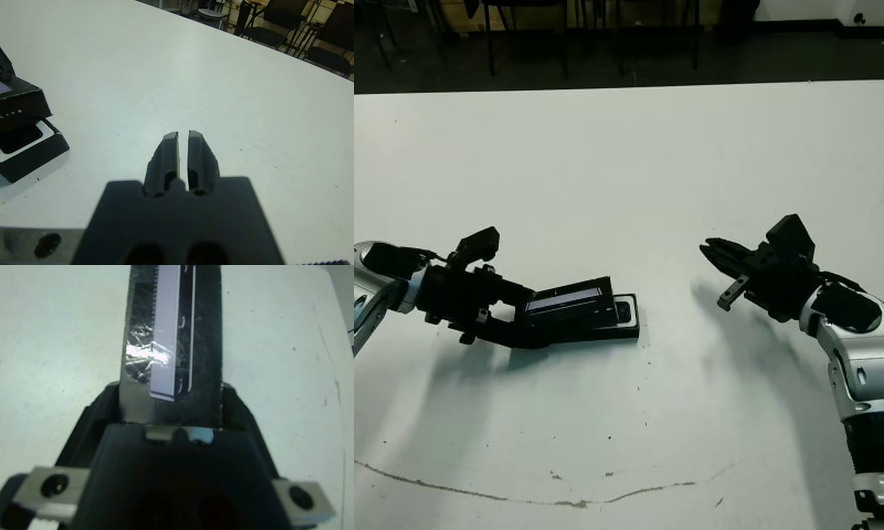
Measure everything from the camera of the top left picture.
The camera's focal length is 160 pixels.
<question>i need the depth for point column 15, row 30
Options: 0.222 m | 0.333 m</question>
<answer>0.333 m</answer>
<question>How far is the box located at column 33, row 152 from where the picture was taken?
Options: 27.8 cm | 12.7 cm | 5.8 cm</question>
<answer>12.7 cm</answer>
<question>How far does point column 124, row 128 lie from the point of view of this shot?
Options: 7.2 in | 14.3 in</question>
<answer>7.2 in</answer>
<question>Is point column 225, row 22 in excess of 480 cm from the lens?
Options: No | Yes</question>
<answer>No</answer>
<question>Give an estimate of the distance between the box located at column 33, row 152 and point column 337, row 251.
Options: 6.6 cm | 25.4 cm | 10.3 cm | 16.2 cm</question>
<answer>25.4 cm</answer>
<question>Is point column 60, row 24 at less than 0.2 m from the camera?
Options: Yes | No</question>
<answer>No</answer>
